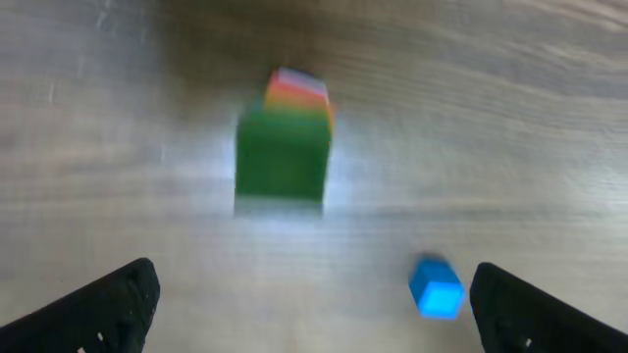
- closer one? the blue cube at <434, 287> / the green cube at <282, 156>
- The green cube
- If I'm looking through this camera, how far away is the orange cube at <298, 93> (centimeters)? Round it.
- About 14 cm
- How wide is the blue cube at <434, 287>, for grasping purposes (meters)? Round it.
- About 0.04 m
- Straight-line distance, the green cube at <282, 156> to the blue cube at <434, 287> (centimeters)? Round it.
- About 16 cm
